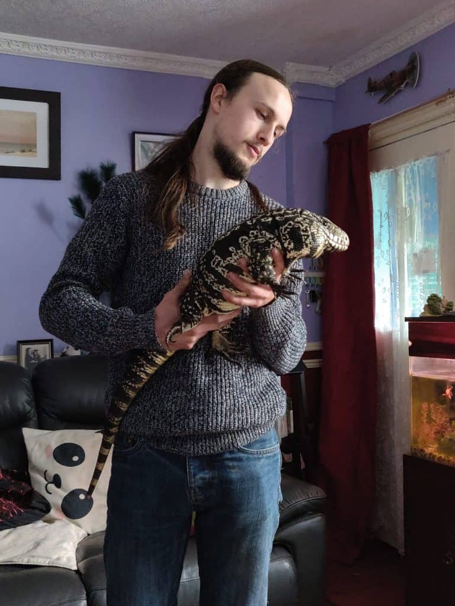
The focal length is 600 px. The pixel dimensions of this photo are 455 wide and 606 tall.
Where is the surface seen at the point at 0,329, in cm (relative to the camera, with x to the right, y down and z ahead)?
(-126, 15, 330)

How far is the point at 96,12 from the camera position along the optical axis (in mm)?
2984

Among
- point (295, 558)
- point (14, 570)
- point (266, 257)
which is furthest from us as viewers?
point (295, 558)

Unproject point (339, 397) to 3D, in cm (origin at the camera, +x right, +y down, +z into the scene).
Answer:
(67, 56, 354)

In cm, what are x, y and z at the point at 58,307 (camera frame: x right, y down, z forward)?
(-31, 1, 108)

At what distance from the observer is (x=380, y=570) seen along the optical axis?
3223 mm

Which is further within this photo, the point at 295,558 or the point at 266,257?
the point at 295,558

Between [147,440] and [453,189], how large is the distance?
2420mm

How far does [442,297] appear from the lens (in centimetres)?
290

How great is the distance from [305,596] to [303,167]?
2.50 meters

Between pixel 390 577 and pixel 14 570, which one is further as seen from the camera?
pixel 390 577

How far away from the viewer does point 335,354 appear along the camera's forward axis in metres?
3.57

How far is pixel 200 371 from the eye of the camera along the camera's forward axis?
107 centimetres

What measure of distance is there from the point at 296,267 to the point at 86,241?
17.0 inches

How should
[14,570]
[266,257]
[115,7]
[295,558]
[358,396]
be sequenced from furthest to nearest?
[358,396], [115,7], [295,558], [14,570], [266,257]

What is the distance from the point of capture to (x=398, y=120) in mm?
3256

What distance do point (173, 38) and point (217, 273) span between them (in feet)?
9.03

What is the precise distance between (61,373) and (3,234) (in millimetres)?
1001

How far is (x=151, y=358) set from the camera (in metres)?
1.06

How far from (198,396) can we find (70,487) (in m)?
1.68

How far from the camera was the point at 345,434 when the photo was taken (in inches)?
138

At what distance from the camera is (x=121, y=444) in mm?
1106
